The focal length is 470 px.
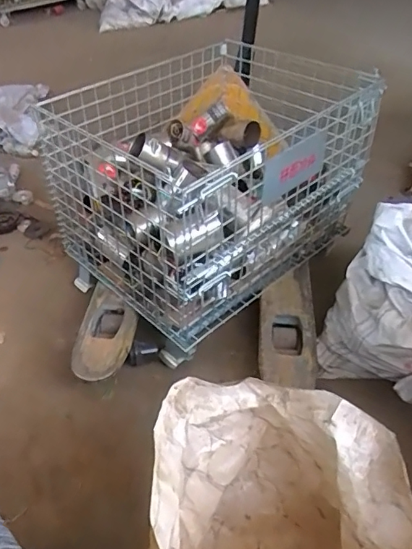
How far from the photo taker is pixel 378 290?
121.5cm

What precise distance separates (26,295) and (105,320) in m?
0.340

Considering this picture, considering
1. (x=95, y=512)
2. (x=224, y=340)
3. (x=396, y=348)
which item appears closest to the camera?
(x=95, y=512)

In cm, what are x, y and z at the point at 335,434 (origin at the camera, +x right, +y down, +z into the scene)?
(15.5, 19.3, 58.4)

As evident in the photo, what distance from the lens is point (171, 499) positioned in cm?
53.2

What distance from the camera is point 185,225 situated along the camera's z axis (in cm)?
103.5

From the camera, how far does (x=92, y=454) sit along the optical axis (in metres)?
1.167

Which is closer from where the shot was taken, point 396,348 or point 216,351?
point 396,348

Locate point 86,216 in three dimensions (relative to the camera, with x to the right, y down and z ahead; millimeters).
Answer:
(-344, -167, 1332)

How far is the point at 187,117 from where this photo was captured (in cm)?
178.7

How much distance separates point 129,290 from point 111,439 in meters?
0.413

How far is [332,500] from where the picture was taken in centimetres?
68.9

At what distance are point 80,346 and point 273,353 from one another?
53.1cm

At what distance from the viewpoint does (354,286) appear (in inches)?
50.51

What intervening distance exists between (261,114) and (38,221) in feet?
3.121

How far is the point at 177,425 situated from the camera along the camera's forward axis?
656 millimetres

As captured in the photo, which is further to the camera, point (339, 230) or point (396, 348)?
point (339, 230)

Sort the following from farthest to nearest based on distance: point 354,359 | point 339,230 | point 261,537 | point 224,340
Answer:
point 339,230 → point 224,340 → point 354,359 → point 261,537

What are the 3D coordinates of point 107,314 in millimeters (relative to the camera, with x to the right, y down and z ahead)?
(-307, 124, 1444)

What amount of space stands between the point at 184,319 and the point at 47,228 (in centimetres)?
92.1

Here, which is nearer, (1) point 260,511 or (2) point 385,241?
(1) point 260,511

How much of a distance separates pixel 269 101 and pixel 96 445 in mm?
1215

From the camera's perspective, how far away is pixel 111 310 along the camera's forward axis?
1.440 meters
